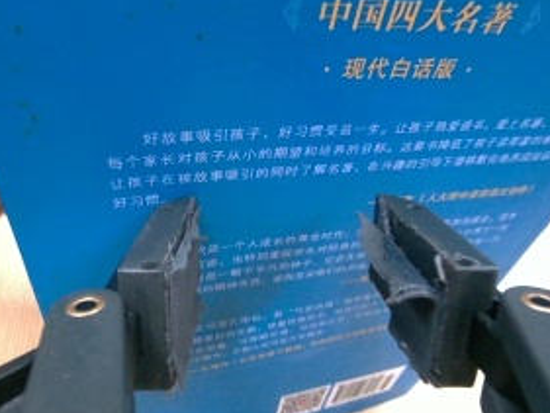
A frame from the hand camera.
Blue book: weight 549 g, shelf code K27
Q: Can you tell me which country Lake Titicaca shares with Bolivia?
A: Lake Titicaca is shared by Bolivia and Peru.
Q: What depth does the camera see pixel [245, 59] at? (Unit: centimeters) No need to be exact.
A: 9 centimetres
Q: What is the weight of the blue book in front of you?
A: 549 g
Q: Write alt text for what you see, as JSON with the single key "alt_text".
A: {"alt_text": "Two dark, worn gripper jaws in front of a blue cover printed with Chinese text"}
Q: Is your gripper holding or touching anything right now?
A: My gripper's jaws are open in front of a blue printed cover, and nothing is clearly held between them.
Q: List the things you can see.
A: Blue book cover, gripper jaws, light-coloured surface
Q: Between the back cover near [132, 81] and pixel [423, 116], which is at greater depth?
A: pixel [423, 116]
